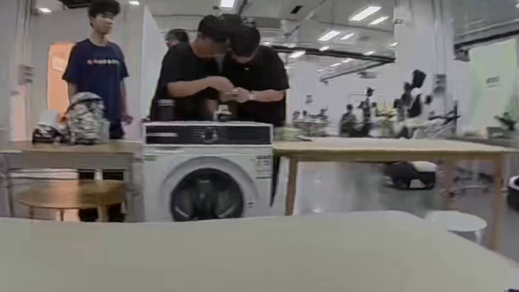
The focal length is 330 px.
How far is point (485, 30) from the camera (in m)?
6.686
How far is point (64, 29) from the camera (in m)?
5.955
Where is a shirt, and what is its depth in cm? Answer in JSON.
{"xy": [266, 71], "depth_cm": 209.3}
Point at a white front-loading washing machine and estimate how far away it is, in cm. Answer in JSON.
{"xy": [204, 169], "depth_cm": 149.9}
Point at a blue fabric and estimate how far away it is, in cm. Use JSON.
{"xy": [98, 69], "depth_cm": 222.7}
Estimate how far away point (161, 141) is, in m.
1.459
